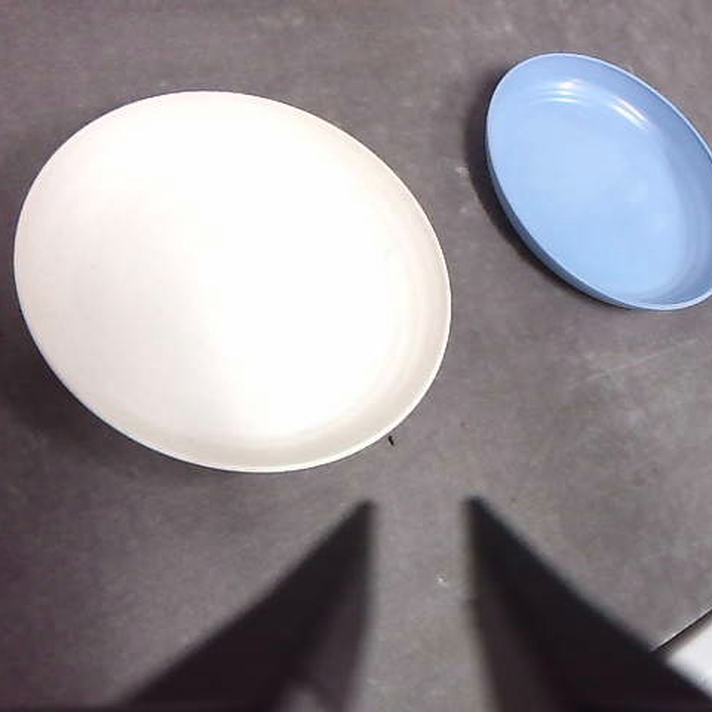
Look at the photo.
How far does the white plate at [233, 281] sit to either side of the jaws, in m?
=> 0.096 metres to the left
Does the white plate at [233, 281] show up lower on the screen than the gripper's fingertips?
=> no
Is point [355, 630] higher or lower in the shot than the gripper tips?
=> lower
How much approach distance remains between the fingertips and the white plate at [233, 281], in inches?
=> 9.0 inches
